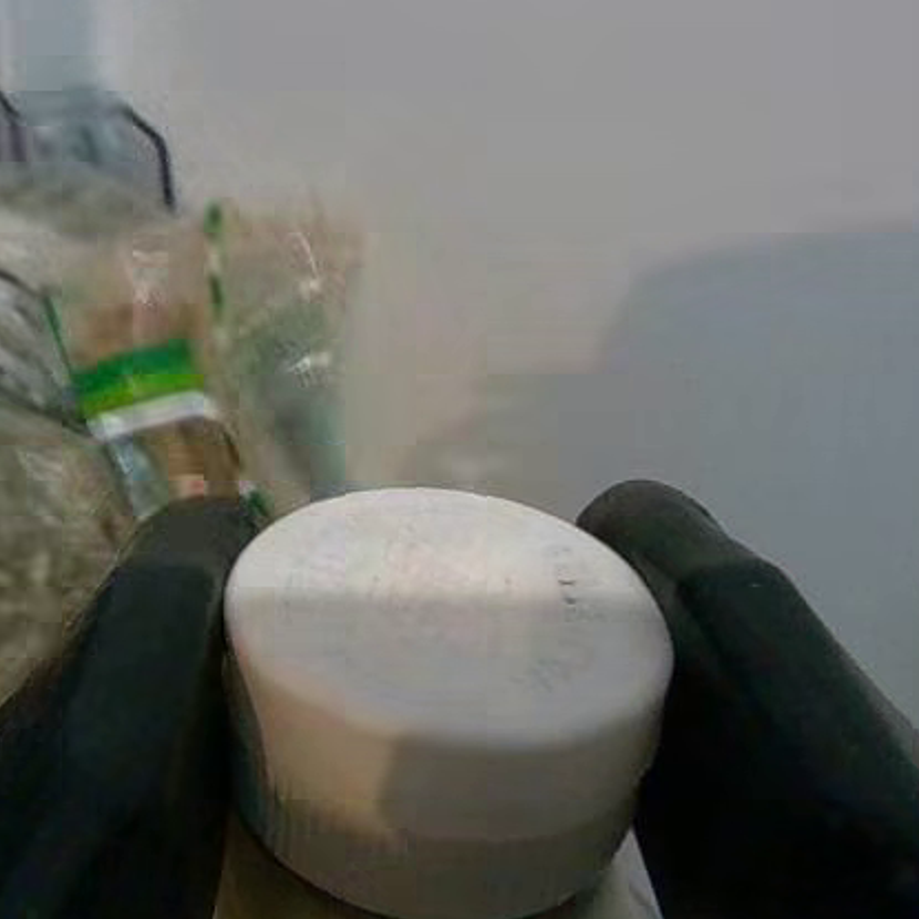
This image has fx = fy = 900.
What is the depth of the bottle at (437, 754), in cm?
7.0
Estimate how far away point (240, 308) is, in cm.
17.3
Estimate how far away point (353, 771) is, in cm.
6.5
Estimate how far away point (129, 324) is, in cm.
16.6
